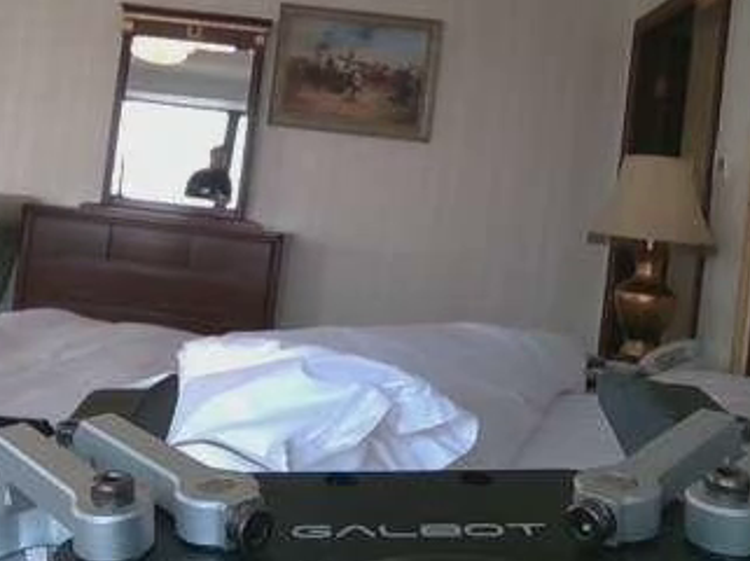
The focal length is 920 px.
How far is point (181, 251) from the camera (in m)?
3.94
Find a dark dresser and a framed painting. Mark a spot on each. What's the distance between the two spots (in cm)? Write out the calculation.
Dark dresser: pixel (94, 260), depth ≈ 394.7 cm
Framed painting: pixel (353, 73), depth ≈ 440.6 cm
Gap across the image ≈ 140.5 cm
Depth gap = 440.6 - 394.7 = 45.9 cm
Distance = sqrt(gap across the image^2 + depth gap^2) = sqrt(140.5^2 + 45.9^2) = 147.8 cm
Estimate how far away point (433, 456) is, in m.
1.08
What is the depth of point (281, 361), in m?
1.04
